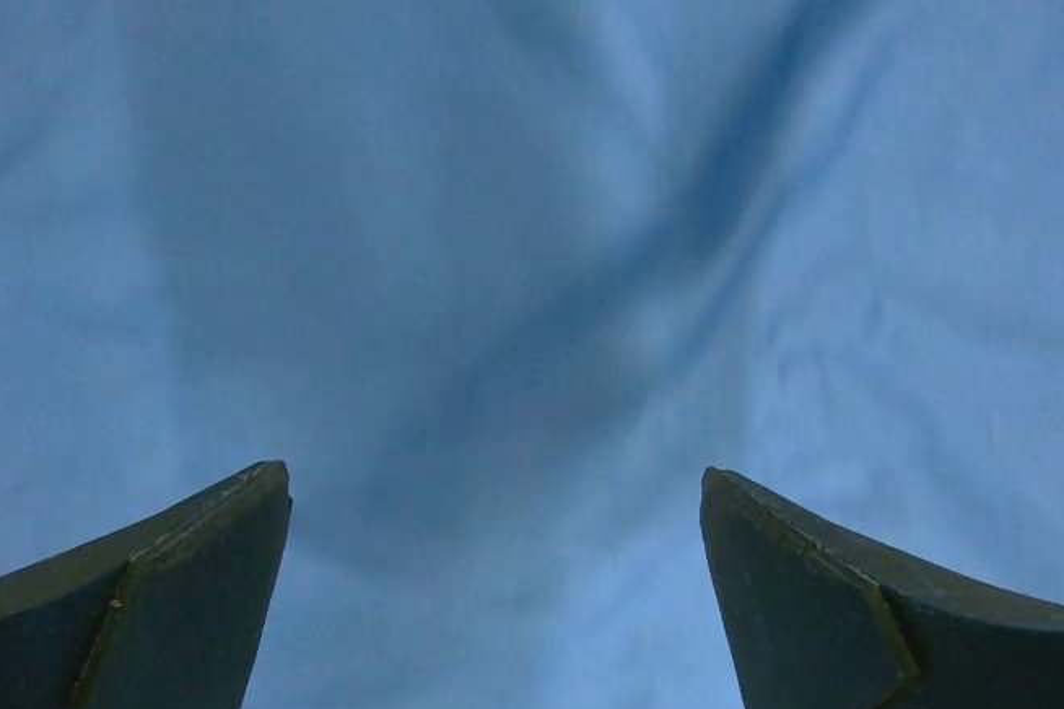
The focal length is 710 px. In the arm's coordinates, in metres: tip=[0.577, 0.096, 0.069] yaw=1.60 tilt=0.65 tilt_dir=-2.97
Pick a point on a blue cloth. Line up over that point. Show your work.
Blue cloth: pixel (506, 259)
Going straight down, the gripper lands at: (510, 425)
Error right in the picture ≈ -0.001 m
Error up in the picture ≈ 0.044 m
Picture right, in the arm's axes = (cos(yaw), sin(yaw)) = (cos(1.60), sin(1.60)) = (-0.029, 1.000)
Picture up, in the arm's axes = (-sin(yaw), cos(yaw)) = (-1.000, -0.029)
Move = error right × picture right + error up × picture up = -0.001 × (-0.029, 1.000) + 0.044 × (-1.000, -0.029) = (-0.044, -0.002) m
Goal = tip + move = (0.577, 0.096) + (-0.044, -0.002) = (0.533, 0.094) m
Length of the move = √((-0.044)² + (-0.002)²) = 0.044 m
Lined up to begin with (within 0.02 m)? 0.044 ≥ 0.02, so no
